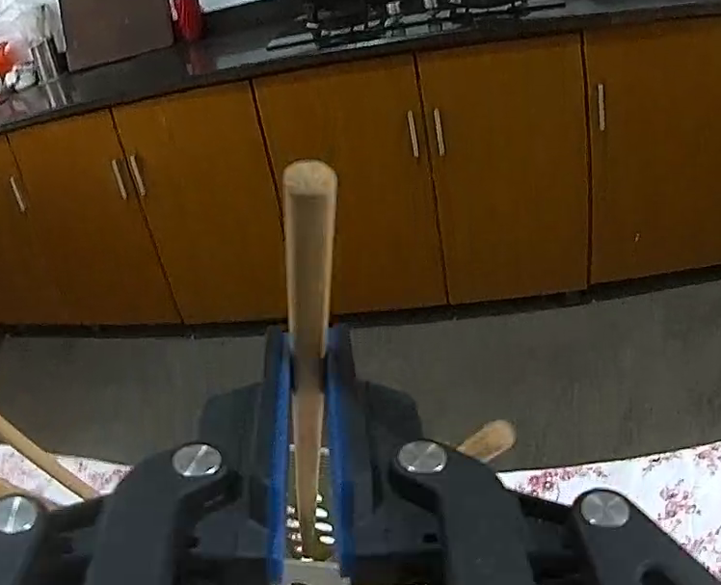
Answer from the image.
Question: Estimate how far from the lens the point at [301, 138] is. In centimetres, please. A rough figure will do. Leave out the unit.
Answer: 133

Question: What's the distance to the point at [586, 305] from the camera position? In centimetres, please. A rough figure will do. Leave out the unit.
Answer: 153

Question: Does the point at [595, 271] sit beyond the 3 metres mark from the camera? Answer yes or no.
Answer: no

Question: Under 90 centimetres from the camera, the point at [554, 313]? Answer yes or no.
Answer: no

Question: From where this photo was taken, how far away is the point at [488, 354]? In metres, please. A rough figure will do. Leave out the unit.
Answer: 1.46

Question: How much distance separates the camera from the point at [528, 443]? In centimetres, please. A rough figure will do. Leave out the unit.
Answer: 119

